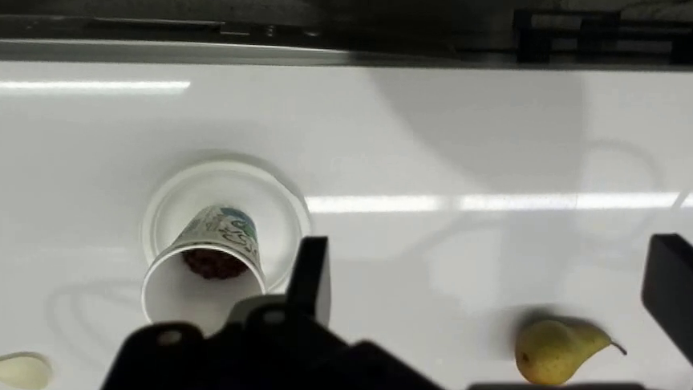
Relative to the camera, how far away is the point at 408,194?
1.807 ft

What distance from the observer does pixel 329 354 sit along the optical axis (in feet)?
0.325

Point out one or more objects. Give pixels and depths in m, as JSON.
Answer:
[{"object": "plate", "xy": [281, 217], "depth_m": 0.545}, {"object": "cup", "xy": [216, 226], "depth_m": 0.471}, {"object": "dark beans", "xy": [213, 264], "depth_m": 0.531}, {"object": "pear", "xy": [555, 351], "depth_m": 0.563}]

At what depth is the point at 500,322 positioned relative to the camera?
605 mm

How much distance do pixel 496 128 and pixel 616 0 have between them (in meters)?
1.091

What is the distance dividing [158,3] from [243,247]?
1.045 meters

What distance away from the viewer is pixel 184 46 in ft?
1.680

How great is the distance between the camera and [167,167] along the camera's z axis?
52.6cm

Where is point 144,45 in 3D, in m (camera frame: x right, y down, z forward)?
(-0.171, -0.127, 0.510)

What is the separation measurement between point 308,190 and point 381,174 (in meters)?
0.069

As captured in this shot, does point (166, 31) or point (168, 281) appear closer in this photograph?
point (168, 281)

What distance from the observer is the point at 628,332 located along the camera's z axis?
0.623m

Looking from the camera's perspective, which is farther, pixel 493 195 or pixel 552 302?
pixel 552 302

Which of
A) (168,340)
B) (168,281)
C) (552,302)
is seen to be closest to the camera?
(168,340)

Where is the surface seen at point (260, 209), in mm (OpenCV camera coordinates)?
(-78, 13, 542)

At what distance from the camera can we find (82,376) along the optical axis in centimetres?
58.8

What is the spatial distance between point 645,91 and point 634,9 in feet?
3.421

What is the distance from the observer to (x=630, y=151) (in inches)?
21.74
